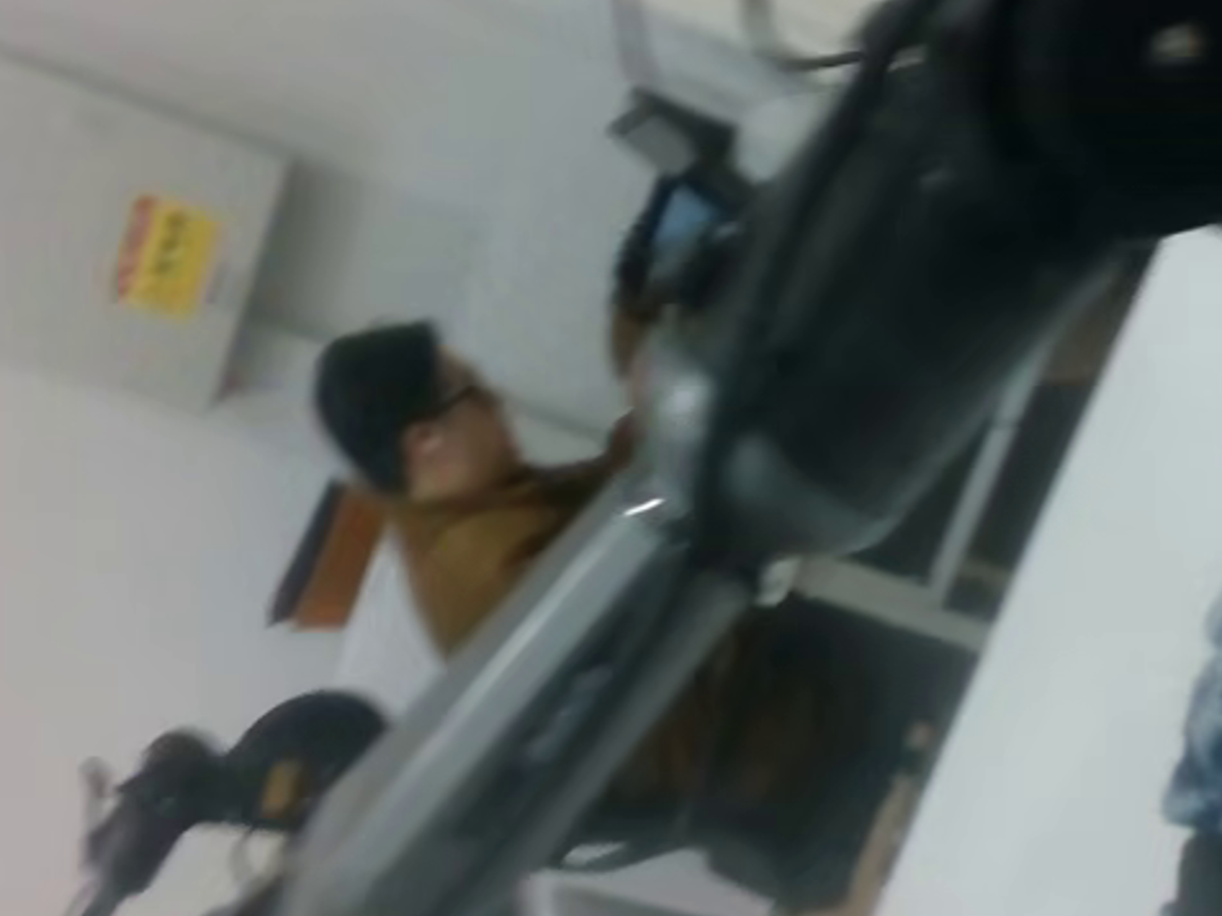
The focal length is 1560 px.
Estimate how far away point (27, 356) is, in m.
3.082
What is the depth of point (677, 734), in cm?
206.3
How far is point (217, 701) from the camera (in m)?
3.317
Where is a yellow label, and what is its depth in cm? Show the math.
Position in the image: (168, 253)
Edge pixels: (152, 312), (182, 200)
Span in the image = sqrt((182 - 152)^2 + (312 - 200)^2) = 116 px
Actual span: about 22.7 cm
Depth = focal length * actual span / span in the image = 1560 * 22.7 / 116 = 305.3 cm
